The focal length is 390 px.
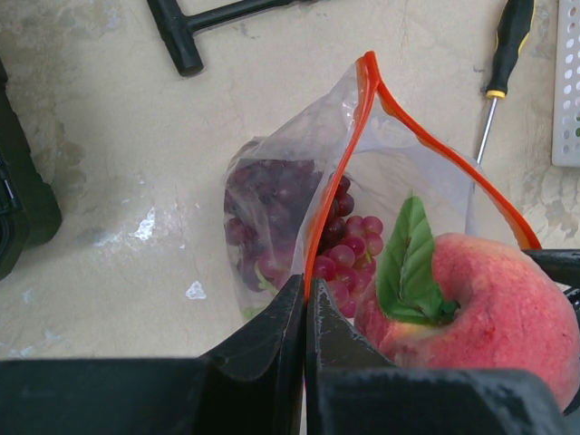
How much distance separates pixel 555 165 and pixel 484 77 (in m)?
0.122

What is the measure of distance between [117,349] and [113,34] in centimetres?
26.6

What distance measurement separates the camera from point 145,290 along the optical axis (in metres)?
0.353

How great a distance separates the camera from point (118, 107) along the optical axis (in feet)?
1.116

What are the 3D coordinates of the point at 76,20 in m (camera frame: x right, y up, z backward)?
(-0.171, 0.160, -0.333)

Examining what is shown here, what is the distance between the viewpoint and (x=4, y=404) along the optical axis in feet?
0.106

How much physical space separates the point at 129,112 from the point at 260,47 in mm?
125

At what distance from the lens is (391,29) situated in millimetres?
358

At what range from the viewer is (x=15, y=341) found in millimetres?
345

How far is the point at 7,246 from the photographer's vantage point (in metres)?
0.237

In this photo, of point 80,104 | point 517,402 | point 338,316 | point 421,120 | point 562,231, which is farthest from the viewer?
point 562,231

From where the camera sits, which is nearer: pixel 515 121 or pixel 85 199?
pixel 85 199

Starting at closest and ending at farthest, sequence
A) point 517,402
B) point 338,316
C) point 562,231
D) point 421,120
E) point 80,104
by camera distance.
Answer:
1. point 517,402
2. point 338,316
3. point 80,104
4. point 421,120
5. point 562,231

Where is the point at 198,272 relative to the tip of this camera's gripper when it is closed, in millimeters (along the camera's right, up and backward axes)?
(-87, -24, -209)

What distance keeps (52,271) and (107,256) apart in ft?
0.145

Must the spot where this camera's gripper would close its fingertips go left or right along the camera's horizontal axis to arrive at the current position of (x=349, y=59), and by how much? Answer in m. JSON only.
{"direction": "right", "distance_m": 0.048}

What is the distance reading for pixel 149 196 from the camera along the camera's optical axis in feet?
1.142

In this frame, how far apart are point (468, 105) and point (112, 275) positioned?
1.196 ft

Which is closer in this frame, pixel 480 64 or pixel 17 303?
pixel 17 303

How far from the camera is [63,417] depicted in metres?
0.031

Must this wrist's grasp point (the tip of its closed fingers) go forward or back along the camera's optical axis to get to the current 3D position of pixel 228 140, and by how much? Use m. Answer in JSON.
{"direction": "forward", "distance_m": 0.203}

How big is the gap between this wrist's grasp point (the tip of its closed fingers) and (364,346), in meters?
0.067

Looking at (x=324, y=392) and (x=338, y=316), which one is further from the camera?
(x=338, y=316)

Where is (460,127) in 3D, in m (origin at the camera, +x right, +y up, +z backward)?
(0.170, 0.089, -0.372)

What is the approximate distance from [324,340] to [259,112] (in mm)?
295

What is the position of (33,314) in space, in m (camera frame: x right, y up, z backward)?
(-0.212, -0.081, -0.345)

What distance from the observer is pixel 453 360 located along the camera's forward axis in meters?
0.110
